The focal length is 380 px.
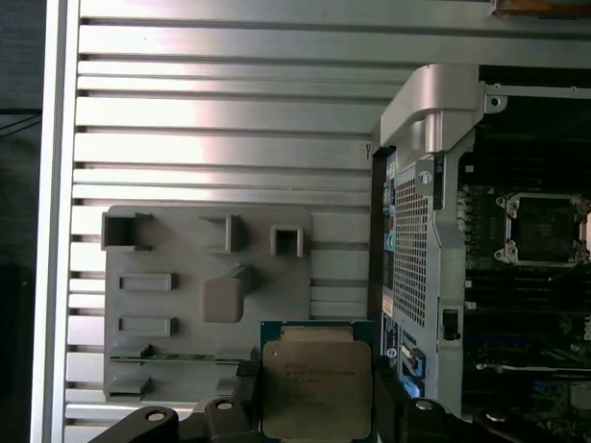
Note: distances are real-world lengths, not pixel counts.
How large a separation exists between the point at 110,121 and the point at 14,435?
52.65 inches

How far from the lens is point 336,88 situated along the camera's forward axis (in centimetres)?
41.9

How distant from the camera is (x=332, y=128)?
417mm

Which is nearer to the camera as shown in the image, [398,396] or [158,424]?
[158,424]

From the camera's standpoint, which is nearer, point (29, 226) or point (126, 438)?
point (126, 438)

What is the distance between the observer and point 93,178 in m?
0.415

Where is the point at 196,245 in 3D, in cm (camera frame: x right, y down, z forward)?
(-10.5, 2.6, 40.5)

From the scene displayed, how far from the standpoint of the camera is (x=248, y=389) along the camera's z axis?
4.96 inches

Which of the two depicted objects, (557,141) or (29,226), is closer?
(557,141)

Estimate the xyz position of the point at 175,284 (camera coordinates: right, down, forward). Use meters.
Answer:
(-0.128, 0.067, 0.403)

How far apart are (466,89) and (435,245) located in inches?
4.01

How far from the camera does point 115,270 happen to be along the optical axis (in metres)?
0.403

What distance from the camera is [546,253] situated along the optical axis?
1.283ft

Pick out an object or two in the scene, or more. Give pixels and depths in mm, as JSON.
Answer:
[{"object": "cpu", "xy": [316, 389], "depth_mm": 147}]

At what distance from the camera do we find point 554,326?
392mm

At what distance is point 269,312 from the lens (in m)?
0.404

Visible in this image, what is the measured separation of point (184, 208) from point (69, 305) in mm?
166

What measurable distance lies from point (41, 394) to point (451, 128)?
47.9 centimetres
